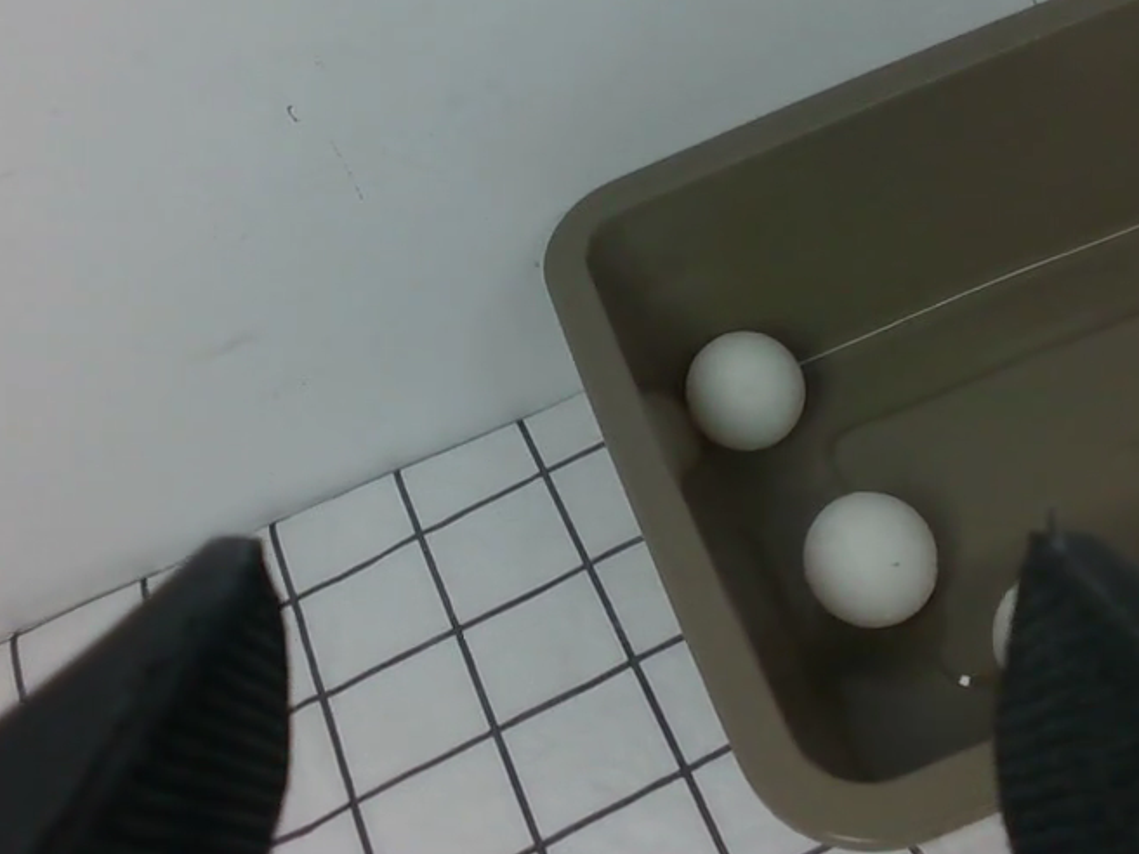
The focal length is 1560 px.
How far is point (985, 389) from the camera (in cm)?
52.0
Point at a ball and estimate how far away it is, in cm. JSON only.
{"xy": [869, 545], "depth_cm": 45.0}
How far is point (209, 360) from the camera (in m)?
0.492
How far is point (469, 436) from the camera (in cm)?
56.1
